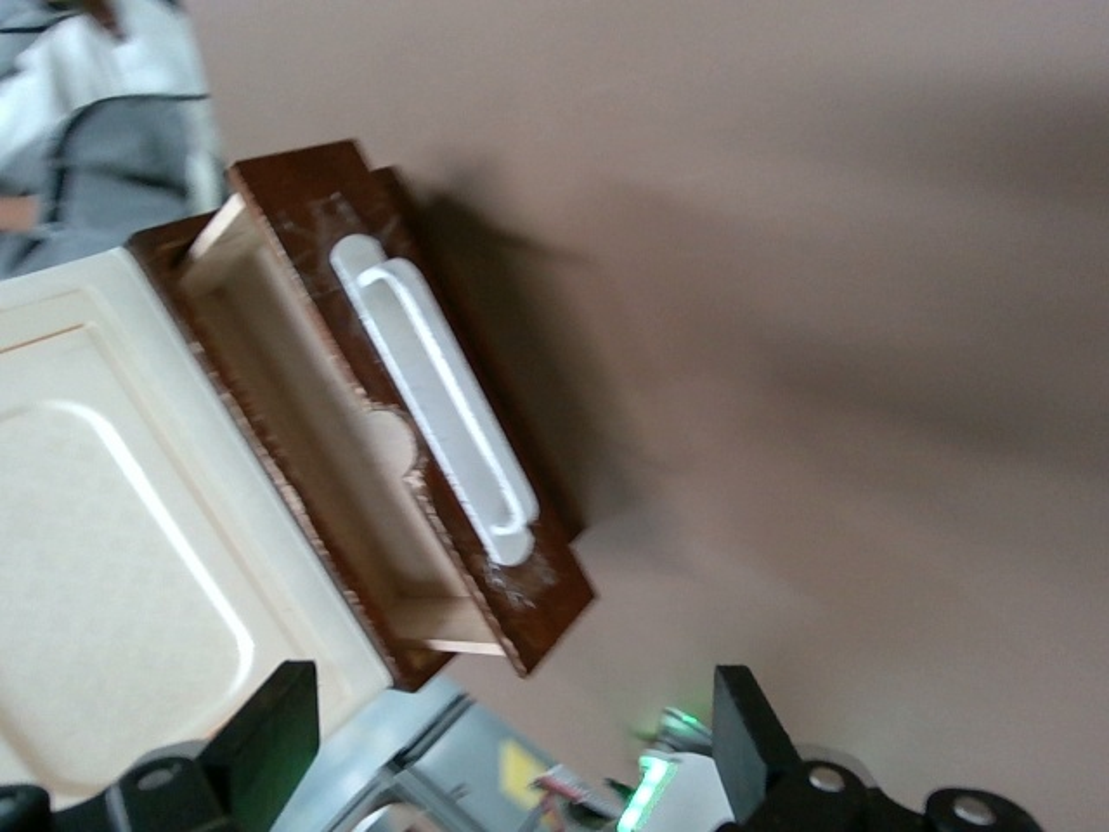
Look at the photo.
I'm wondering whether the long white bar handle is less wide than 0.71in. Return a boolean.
false
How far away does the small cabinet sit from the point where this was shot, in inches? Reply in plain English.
The camera depth at the small cabinet is 15.2in.
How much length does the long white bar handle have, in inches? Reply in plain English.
Judging from the image, the long white bar handle is about 8.5in long.
